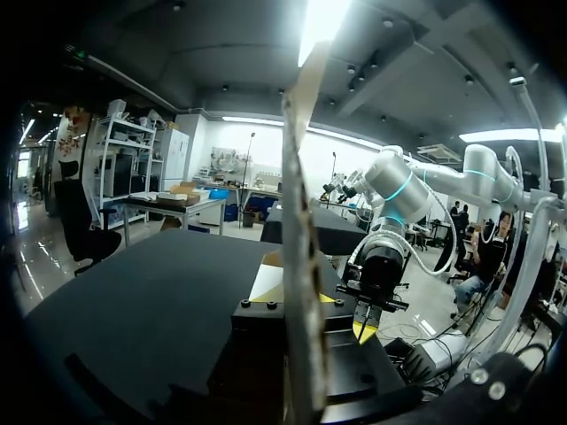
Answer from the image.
**What's nearer the camera in this picture, the spot at (x=352, y=90) or the spot at (x=404, y=115)? Tell me briefly.**
Closer: the spot at (x=352, y=90)

**Checking: how far is the spot at (x=315, y=182) from my camera right now? Answer in a sentence.**
The depth is 468 cm.

**Can you tell me whether the spot at (x=345, y=160) or the spot at (x=190, y=170) is closer to the camera? Tell me briefly.**
The spot at (x=190, y=170), by the look of it.

**For this image, determine the depth of the spot at (x=376, y=290). Tell me briefly.**
About 29 cm from the camera.

**depth from camera for the spot at (x=356, y=127)
Tell me briefly.**
412 cm from the camera.

